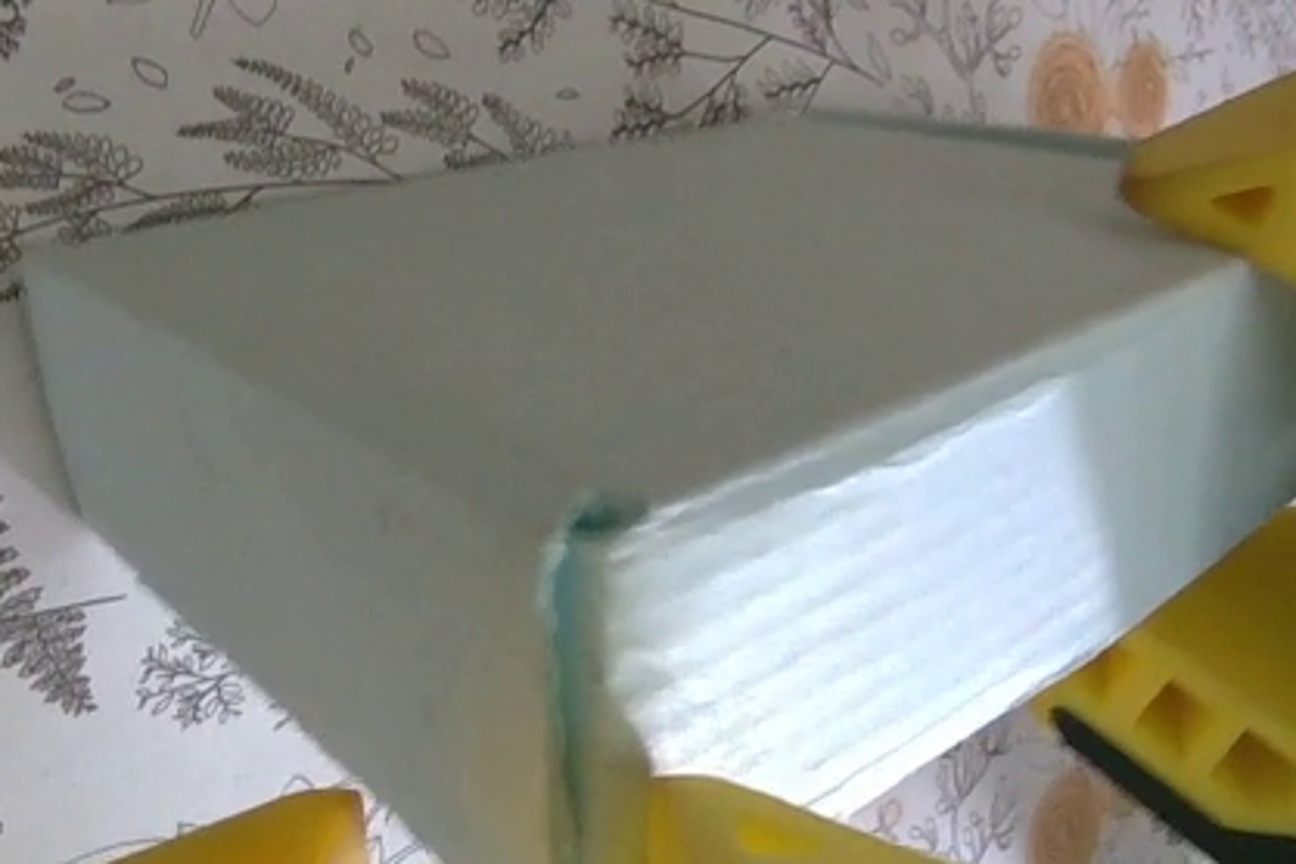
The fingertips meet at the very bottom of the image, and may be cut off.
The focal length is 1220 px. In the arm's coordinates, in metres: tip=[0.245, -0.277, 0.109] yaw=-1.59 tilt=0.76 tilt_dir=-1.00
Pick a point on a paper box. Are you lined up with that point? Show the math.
Paper box: pixel (570, 433)
Where the gripper would land, going straight down: (492, 834)
Offset right in the image ≈ 0.009 m
Offset up in the image ≈ 0.031 m
Image right, in the arm's axes = (cos(yaw), sin(yaw)) = (cos(-1.59), sin(-1.59)) = (-0.019, -1.000)
Image up, in the arm's axes = (-sin(yaw), cos(yaw)) = (1.000, -0.019)
Move = offset right × image right + offset up × image up = 0.009 × (-0.019, -1.000) + 0.031 × (1.000, -0.019) = (0.031, -0.010) m
Target = tip + move = (0.245, -0.277) + (0.031, -0.010) = (0.276, -0.287) m
Distance to move = √(0.031² + (-0.010)²) = 0.033 m
Lined up (within 0.02 m)? 0.033 ≥ 0.02, so no
